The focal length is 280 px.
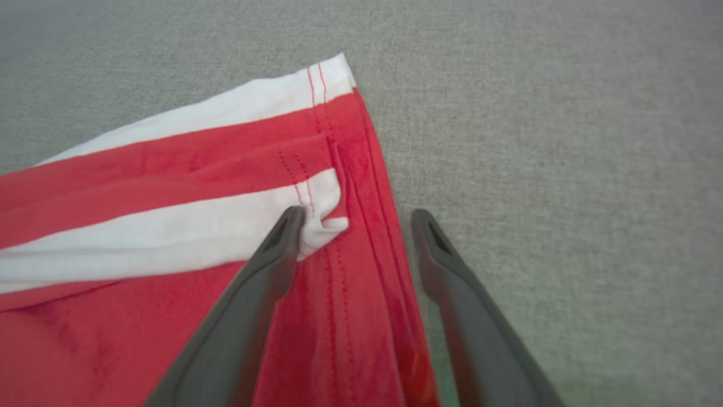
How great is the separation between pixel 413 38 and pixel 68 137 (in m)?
0.171

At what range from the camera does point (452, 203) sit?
96 millimetres

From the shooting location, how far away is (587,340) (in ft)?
0.257

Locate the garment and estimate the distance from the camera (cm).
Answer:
(170, 170), 11.3 cm

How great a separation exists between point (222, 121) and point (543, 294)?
0.449ft

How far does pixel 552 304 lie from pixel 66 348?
0.169 meters

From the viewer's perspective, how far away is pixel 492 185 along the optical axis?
9.7 cm

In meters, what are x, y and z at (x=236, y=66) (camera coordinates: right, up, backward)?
(-0.059, 0.063, -0.130)

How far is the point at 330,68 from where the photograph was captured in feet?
0.399

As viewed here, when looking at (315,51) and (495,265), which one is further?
(315,51)

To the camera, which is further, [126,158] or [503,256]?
[126,158]

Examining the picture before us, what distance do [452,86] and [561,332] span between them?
3.76 inches

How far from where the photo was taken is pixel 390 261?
0.306 ft

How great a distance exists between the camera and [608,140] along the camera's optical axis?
0.099m

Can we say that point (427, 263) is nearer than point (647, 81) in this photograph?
Yes

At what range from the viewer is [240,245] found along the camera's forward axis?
99 mm

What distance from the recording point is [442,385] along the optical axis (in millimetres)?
79

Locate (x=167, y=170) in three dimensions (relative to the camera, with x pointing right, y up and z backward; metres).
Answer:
(-0.080, 0.012, -0.113)
